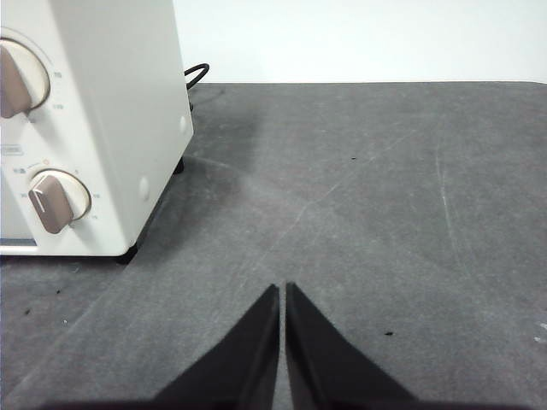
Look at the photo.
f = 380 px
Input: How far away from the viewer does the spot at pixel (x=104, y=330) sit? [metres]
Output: 0.249m.
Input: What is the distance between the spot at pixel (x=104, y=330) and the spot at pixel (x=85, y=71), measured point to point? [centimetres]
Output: 15.9cm.
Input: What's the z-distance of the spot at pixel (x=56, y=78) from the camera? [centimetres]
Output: 20.1cm.
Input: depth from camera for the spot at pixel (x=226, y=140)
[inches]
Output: 19.2in.
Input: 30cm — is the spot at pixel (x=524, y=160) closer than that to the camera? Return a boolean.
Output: False
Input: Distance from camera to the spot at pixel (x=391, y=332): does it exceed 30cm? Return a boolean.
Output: False
